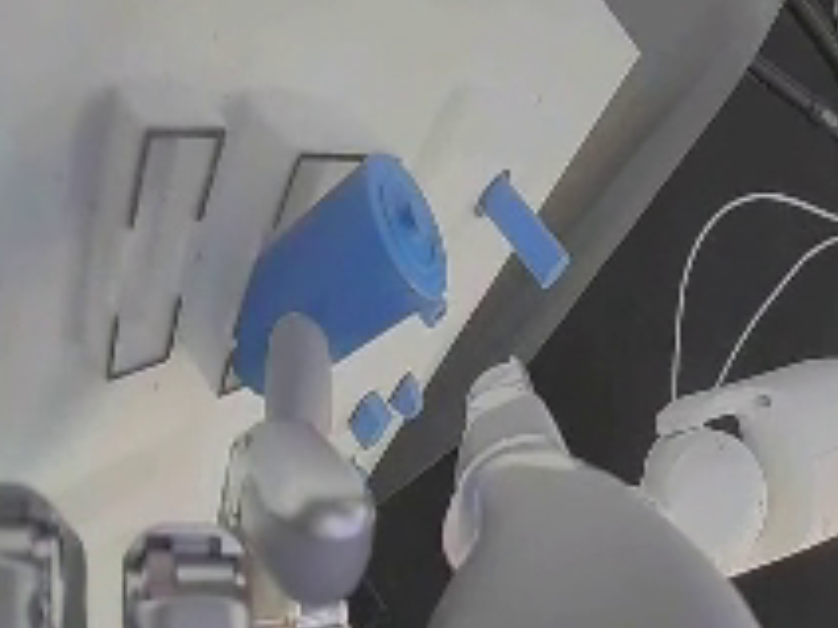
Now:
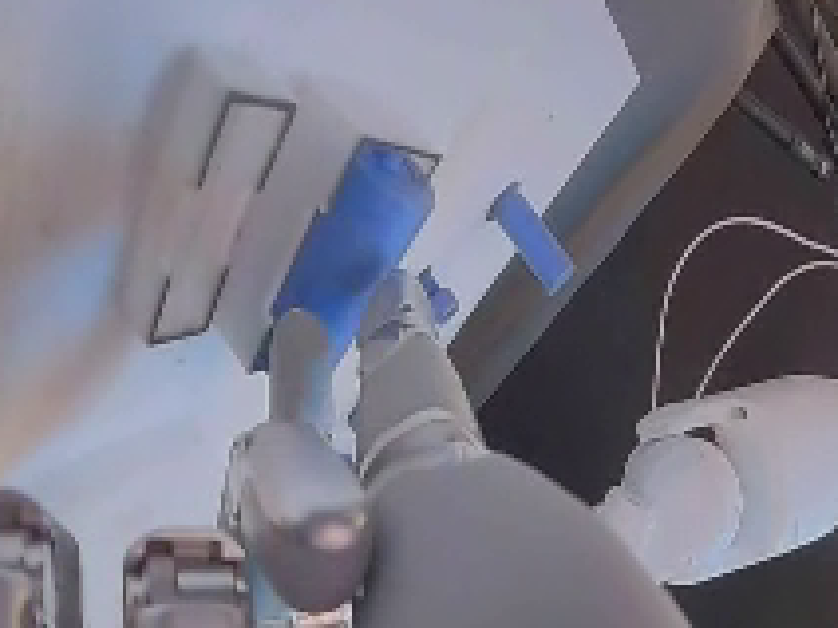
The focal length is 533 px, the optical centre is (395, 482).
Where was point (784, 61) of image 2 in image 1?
[802, 25]
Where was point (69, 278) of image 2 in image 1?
[23, 325]
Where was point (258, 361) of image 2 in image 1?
[227, 383]
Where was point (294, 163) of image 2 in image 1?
[234, 189]
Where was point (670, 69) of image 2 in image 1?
[671, 43]
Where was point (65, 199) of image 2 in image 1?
[6, 253]
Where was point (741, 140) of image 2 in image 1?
[759, 109]
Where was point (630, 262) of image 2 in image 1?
[649, 245]
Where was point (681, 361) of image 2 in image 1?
[700, 349]
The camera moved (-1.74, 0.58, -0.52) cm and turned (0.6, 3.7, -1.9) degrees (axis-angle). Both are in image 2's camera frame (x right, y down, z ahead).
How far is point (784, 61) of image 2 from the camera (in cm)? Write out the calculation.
Match in image 1: (802, 25)
Lens distortion: too large to triangulate
Depth by eye ≈ 52.8 cm
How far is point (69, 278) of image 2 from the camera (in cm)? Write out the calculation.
Match in image 1: (23, 325)
Lens distortion: too large to triangulate
Depth by eye ≈ 10.0 cm
